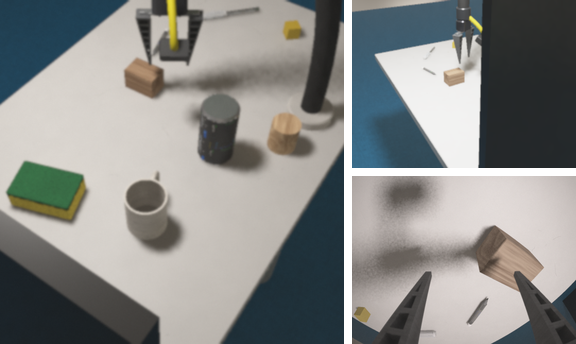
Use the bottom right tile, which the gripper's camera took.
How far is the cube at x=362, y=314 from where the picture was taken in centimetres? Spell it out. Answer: Twenty-three centimetres.
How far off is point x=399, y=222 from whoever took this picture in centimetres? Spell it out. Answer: Fifteen centimetres.
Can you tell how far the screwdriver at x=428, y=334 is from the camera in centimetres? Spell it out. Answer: Twenty-eight centimetres.
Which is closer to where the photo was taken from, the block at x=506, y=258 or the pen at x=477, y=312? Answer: The block.
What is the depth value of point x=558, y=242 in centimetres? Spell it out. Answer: Seventeen centimetres.
